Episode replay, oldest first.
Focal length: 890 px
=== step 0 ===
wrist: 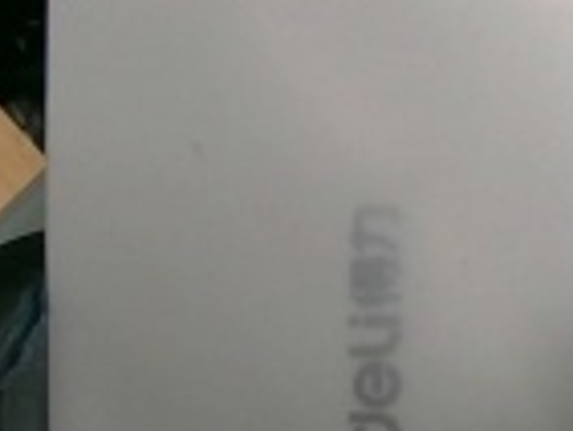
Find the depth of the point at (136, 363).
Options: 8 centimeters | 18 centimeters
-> 8 centimeters
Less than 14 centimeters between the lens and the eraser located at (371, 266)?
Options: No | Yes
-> Yes
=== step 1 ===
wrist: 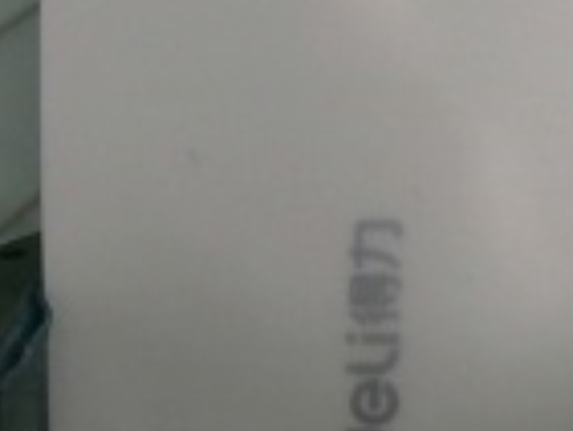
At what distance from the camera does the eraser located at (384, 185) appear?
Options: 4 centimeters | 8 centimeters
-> 8 centimeters
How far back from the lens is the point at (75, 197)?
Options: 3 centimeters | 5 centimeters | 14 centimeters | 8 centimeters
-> 8 centimeters
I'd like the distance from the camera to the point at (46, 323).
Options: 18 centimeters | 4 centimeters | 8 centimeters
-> 8 centimeters
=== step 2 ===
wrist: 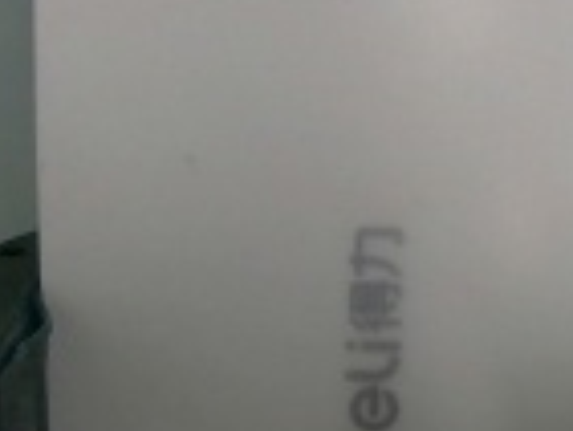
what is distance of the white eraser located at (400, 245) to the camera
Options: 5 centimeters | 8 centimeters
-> 8 centimeters
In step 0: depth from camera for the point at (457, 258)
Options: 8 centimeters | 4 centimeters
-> 8 centimeters
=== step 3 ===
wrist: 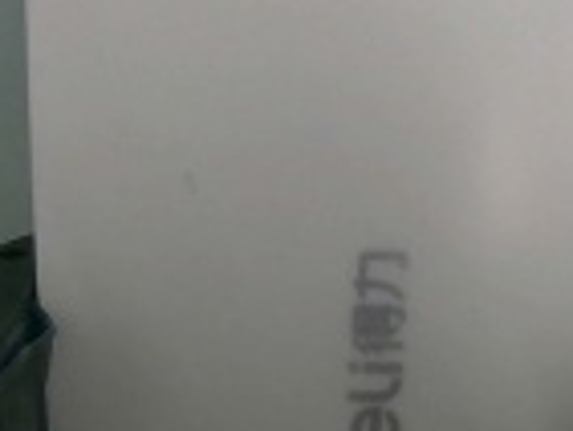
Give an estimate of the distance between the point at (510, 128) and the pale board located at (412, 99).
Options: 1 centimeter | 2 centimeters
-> 1 centimeter
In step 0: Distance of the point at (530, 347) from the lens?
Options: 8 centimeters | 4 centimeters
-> 8 centimeters
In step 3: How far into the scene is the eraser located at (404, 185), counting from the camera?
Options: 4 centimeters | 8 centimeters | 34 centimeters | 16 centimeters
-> 8 centimeters
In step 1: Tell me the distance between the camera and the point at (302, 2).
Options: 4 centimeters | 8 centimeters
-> 8 centimeters
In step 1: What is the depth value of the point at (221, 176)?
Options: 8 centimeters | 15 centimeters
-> 8 centimeters
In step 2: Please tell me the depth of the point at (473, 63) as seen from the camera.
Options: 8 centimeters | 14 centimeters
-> 8 centimeters
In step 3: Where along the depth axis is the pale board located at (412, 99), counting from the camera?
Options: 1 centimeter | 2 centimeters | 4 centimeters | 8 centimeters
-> 8 centimeters
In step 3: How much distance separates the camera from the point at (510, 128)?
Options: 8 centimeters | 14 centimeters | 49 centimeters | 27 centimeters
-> 8 centimeters
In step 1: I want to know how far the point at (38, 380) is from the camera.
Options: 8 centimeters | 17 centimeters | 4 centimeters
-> 8 centimeters
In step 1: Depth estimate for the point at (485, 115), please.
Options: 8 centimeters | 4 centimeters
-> 8 centimeters
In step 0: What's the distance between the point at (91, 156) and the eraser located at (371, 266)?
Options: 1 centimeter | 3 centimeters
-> 3 centimeters
